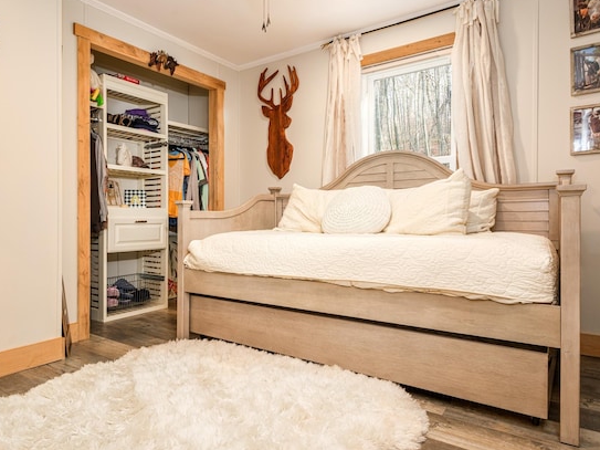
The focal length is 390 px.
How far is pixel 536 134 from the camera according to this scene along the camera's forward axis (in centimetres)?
236

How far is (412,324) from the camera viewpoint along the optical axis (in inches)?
61.5

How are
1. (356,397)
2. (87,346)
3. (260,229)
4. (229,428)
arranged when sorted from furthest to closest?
(260,229)
(87,346)
(356,397)
(229,428)

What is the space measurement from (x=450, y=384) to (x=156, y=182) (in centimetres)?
284

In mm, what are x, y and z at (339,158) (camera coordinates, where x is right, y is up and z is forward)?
(312, 523, 3070)

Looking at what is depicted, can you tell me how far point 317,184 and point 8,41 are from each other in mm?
2183

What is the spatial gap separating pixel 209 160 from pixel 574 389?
3.19 m

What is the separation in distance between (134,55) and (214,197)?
1329 millimetres

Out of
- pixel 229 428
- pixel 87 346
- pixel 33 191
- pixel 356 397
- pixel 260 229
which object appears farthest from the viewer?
pixel 260 229

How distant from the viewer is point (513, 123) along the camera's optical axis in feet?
7.96

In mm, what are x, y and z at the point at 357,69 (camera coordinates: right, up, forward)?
(446, 1214, 3037)

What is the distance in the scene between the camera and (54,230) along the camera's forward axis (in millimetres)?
2022

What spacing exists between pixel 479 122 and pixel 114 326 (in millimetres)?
2817

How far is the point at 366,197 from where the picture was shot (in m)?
2.37

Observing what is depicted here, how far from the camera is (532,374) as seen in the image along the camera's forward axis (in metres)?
1.34

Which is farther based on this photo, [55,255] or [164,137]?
[164,137]

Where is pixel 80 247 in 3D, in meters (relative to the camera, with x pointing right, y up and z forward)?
(-1.43, -0.14, 2.49)

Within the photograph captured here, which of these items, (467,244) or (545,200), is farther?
(545,200)

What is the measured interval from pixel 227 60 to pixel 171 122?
0.78m

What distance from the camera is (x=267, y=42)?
10.7ft

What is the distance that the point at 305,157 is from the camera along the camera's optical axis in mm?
3376

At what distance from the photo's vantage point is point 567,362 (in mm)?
1285

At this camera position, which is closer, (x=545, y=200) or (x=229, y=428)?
(x=229, y=428)
